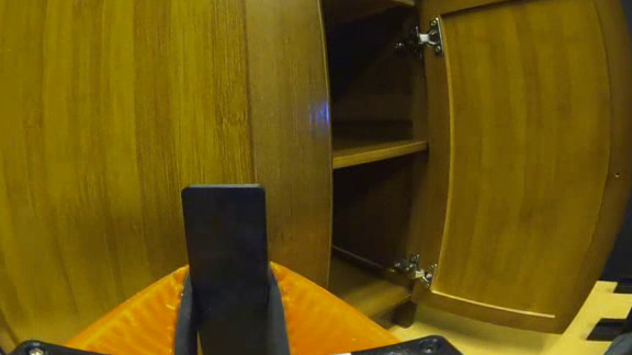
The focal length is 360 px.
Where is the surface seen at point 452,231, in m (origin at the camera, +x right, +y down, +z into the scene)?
(0.190, 0.091, 0.456)

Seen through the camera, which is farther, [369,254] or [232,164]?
[369,254]

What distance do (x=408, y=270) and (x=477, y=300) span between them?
0.437 feet

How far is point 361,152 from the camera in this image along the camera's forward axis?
0.412 metres

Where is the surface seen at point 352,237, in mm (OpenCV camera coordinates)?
(72, 129, 657)

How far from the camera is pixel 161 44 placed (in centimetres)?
13.3

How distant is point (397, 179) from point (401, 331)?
309mm

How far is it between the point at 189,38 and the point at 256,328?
0.138m

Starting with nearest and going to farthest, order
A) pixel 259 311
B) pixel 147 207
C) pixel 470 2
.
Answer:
pixel 259 311, pixel 147 207, pixel 470 2

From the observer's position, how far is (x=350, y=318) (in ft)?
0.343

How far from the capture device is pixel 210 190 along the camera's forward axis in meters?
0.110

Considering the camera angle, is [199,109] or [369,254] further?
[369,254]

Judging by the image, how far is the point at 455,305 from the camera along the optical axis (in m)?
0.470

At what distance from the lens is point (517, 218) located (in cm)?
38.1

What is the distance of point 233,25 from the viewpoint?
0.133 metres

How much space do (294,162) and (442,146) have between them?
339mm

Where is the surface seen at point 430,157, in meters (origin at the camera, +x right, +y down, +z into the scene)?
(0.156, -0.024, 0.458)

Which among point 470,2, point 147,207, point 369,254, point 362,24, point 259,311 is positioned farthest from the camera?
point 369,254

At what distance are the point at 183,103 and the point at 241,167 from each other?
0.133ft

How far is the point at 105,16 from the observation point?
126 millimetres

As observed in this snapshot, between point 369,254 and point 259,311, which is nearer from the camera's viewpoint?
point 259,311

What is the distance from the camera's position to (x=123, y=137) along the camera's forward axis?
0.140m

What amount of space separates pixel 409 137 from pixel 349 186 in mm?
187
